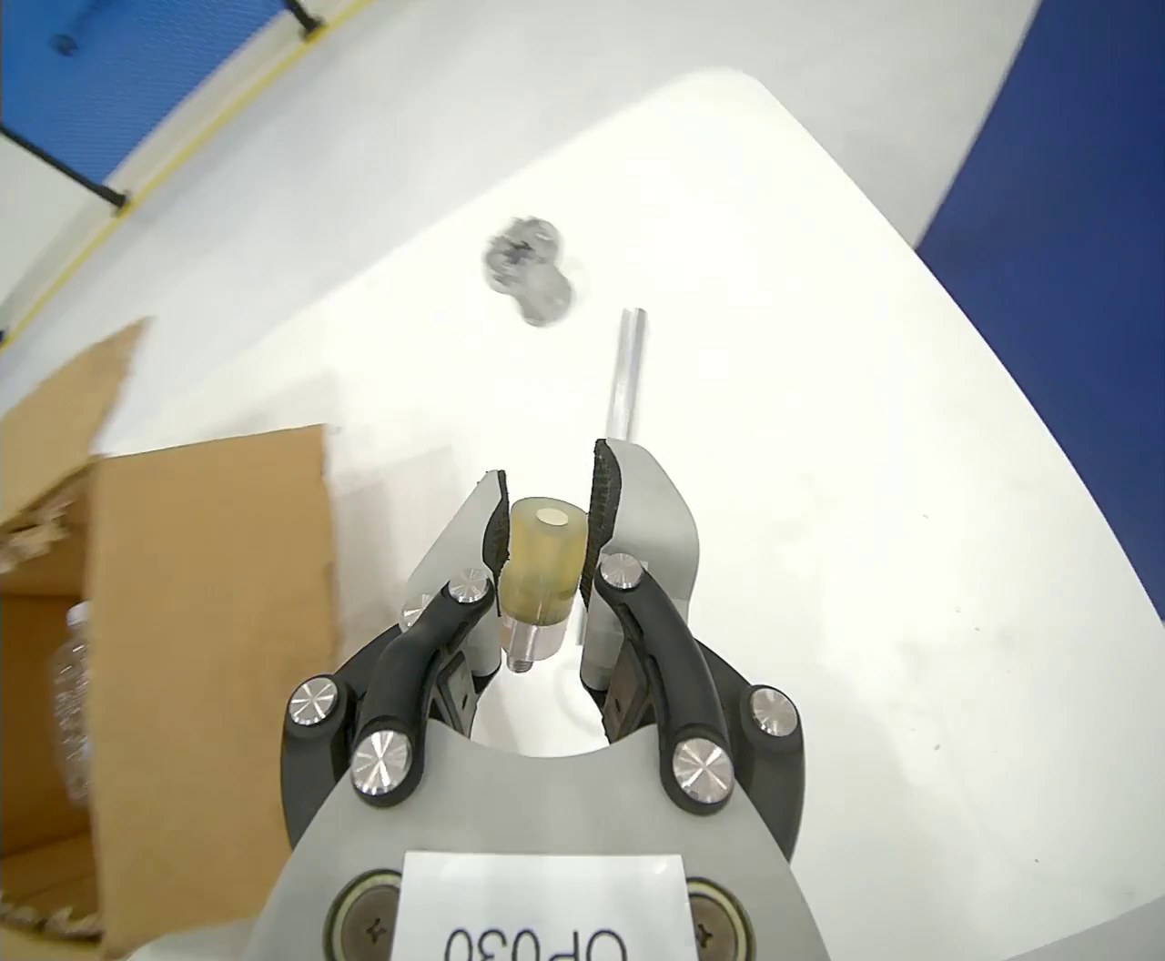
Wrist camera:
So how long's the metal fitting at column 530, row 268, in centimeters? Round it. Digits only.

7

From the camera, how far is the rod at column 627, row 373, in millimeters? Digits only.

288

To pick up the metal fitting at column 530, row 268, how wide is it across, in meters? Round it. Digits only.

0.05

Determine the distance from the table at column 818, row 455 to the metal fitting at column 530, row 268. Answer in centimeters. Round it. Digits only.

22

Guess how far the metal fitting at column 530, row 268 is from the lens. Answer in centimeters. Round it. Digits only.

29

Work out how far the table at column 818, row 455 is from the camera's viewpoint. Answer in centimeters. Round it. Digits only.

25

